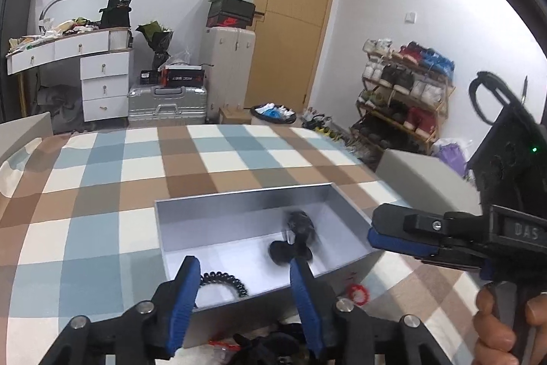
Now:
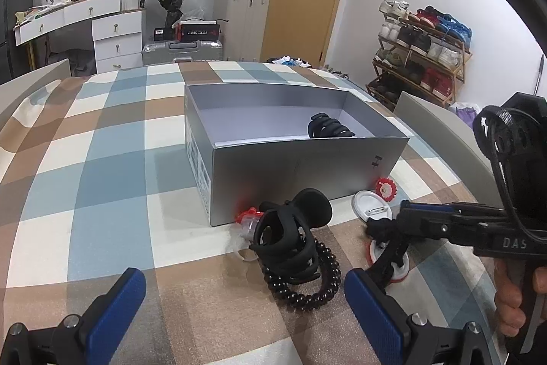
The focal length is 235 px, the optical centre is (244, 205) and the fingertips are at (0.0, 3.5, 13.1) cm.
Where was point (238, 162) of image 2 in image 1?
[211, 313]
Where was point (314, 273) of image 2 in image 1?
out of view
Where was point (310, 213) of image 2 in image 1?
[279, 352]
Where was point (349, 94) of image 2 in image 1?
[331, 187]
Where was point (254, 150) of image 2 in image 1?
[225, 307]
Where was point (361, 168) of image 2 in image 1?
[335, 283]
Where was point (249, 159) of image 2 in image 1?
[221, 311]
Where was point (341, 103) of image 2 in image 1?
[322, 196]
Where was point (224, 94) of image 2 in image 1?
[191, 206]
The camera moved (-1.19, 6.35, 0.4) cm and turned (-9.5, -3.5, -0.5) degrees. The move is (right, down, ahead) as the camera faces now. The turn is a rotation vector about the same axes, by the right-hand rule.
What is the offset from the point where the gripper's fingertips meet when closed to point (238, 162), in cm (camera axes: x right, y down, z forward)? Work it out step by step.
Same point in image 1: (211, 313)
Lens distortion: too large to triangulate
Depth by eye ≈ 11.9 cm
Right of the camera = (x − centre x) × depth ÷ focal length = (238 − 244) × 11.9 ÷ 235 = -0.3 cm
Down from the camera = (y − centre y) × depth ÷ focal length = (162 − 205) × 11.9 ÷ 235 = -2.2 cm
From the fingertips = (right, down, depth) − fingertips = (-0.3, -2.2, 11.9) − (0.0, 3.5, 13.1) = (-0.3, -5.7, -1.2) cm
If I closed now, would that point be between the fingertips? no
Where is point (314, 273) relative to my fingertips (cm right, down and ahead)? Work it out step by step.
Same point in image 1: out of view, so can't triangulate
Depth by eye ≈ 12.2 cm
Right of the camera ≈ 3.9 cm
Down from the camera ≈ 3.8 cm
From the fingertips = (right, down, depth) − fingertips = (3.9, 3.8, 12.2) − (0.0, 3.5, 13.1) = (3.9, 0.3, -0.9) cm
If I closed now, would that point be between the fingertips? maybe
